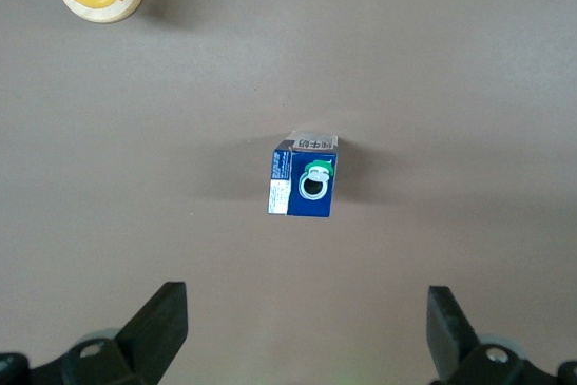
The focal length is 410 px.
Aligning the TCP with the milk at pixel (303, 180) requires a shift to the left.
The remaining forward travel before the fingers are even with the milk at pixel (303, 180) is 296 mm.
